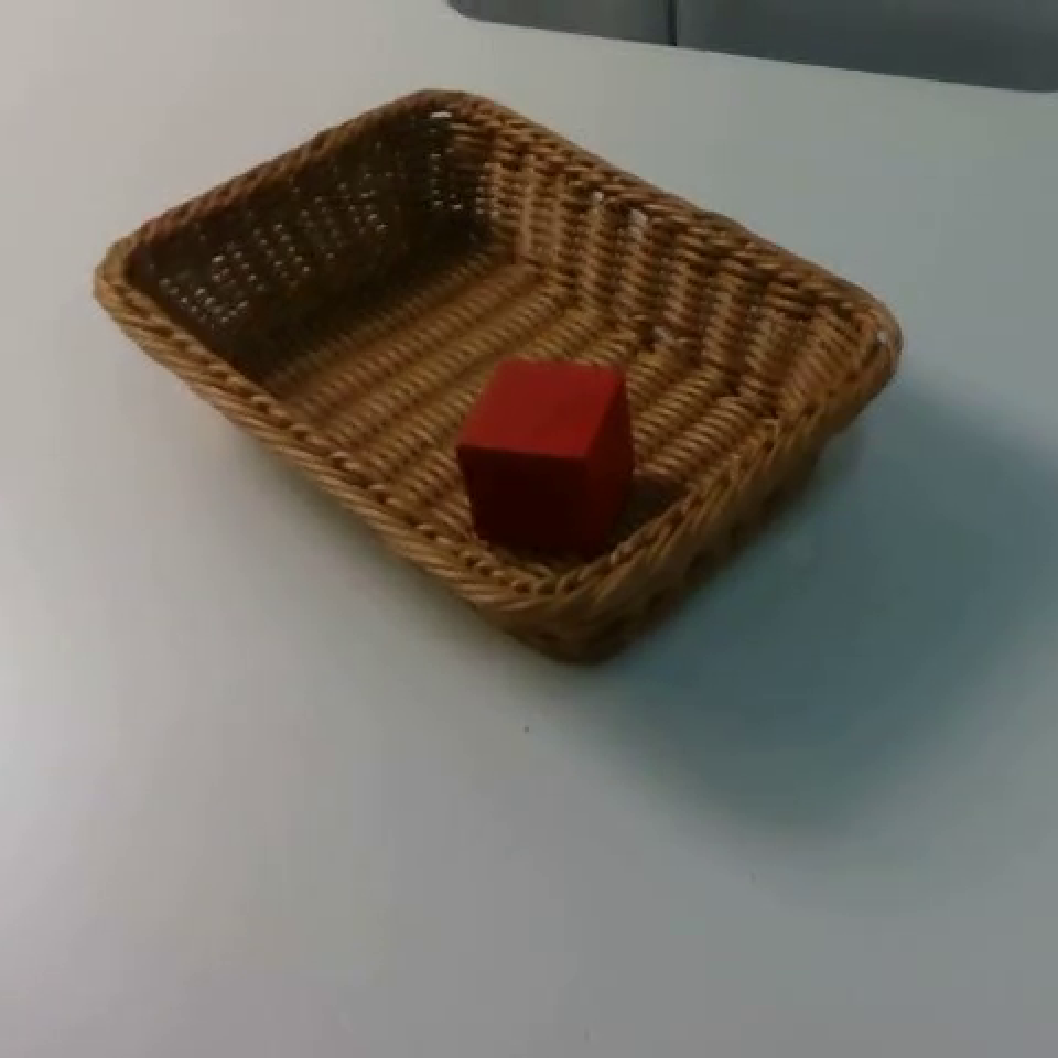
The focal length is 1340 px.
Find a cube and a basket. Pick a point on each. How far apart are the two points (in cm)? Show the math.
Cube: pixel (545, 435), depth ≈ 47.7 cm
Basket: pixel (340, 296), depth ≈ 62.1 cm
Difference in the image plane ≈ 13.5 cm
Depth difference = 62.1 - 47.7 = 14.4 cm
Distance = √(difference in the image plane² + depth difference²) = √(13.5² + 14.4²) = 19.7 cm
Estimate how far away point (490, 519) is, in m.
0.51
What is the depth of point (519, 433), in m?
0.48
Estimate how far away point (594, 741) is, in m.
0.46
